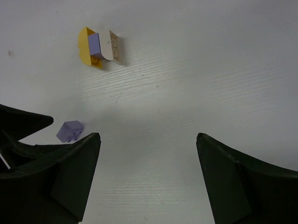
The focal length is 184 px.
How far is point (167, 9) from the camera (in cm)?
27.5
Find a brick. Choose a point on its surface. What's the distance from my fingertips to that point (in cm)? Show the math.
Where the fingertips would meet: at (147, 137), depth ≈ 14.9 cm
Brick: at (70, 131), depth ≈ 30.1 cm
Forward = object depth - fingertip depth = 30.1 - 14.9 = 15.2 cm
Right of the fingertips ≈ -12.6 cm
Down from the fingertips ≈ 1.3 cm
Straight-line distance = √(forward² + right² + down²) = √(15.2² + (-12.6)² + 1.3²) = 19.8 cm
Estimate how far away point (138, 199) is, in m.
0.30
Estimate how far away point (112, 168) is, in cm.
31.0
